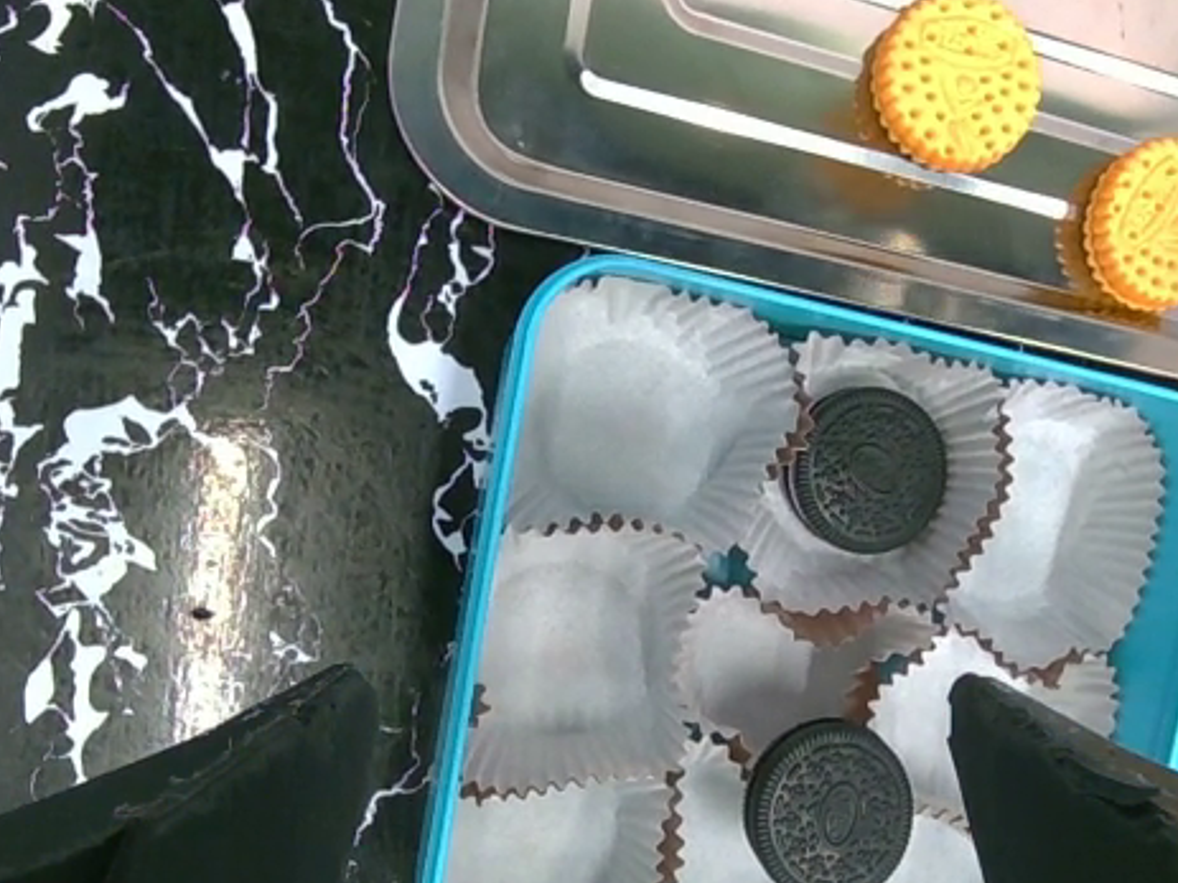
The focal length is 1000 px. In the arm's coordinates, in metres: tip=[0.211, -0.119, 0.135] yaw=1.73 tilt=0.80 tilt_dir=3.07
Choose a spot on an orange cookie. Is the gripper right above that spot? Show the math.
Orange cookie: pixel (957, 64)
Spot straight below the gripper: (568, 598)
Offset right in the image ≈ 0.103 m
Offset up in the image ≈ 0.145 m
Image right, in the arm's axes = (cos(yaw), sin(yaw)) = (cos(1.73), sin(1.73)) = (-0.159, 0.987)
Image up, in the arm's axes = (-sin(yaw), cos(yaw)) = (-0.987, -0.159)
Move = offset right × image right + offset up × image up = 0.103 × (-0.159, 0.987) + 0.145 × (-0.987, -0.159) = (-0.159, 0.079) m
New position = tip + move = (0.211, -0.119) + (-0.159, 0.079) = (0.052, -0.040) m
Length of the move = √((-0.159)² + 0.079²) = 0.178 m
Lined up (within 0.02 m)? 0.178 ≥ 0.02, so no
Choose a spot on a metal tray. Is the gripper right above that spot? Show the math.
Metal tray: pixel (629, 100)
Spot straight below the gripper: (568, 598)
Offset right in the image ≈ 0.016 m
Offset up in the image ≈ 0.132 m
Image right, in the arm's axes = (cos(yaw), sin(yaw)) = (cos(1.73), sin(1.73)) = (-0.159, 0.987)
Image up, in the arm's axes = (-sin(yaw), cos(yaw)) = (-0.987, -0.159)
Move = offset right × image right + offset up × image up = 0.016 × (-0.159, 0.987) + 0.132 × (-0.987, -0.159) = (-0.133, -0.005) m
New position = tip + move = (0.211, -0.119) + (-0.133, -0.005) = (0.078, -0.124) m
Length of the move = √((-0.133)² + (-0.005)²) = 0.133 m
Lined up (within 0.02 m)? 0.133 ≥ 0.02, so no
